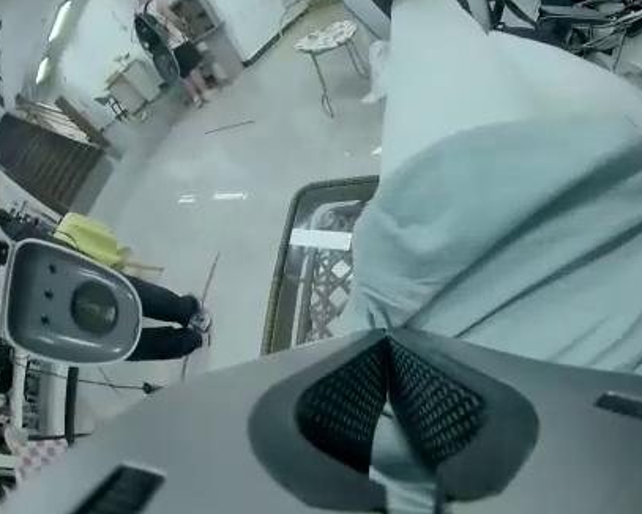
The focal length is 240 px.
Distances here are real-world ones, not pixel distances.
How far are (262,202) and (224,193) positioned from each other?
0.400 metres

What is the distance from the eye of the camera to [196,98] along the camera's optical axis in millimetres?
2596

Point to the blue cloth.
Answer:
[537,221]

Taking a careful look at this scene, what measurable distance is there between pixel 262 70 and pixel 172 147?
137.9 cm

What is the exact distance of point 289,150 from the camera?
1.559m

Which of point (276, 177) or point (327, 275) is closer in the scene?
point (327, 275)

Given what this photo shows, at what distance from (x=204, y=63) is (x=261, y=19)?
1065 millimetres

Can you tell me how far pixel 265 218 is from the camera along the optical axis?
1415 millimetres

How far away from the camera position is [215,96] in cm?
256.6

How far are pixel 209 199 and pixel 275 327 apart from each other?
1.645 metres

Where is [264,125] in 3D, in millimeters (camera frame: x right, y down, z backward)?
(-518, -1061, -1821)

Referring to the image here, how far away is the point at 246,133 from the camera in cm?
187.5

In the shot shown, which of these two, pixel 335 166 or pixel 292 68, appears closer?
pixel 335 166

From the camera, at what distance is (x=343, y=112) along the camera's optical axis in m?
1.488

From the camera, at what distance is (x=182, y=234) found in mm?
1719

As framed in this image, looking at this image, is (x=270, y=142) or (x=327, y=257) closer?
(x=327, y=257)

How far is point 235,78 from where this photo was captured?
8.558 feet

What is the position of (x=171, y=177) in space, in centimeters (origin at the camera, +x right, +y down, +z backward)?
(-147.4, -69.5, -214.3)
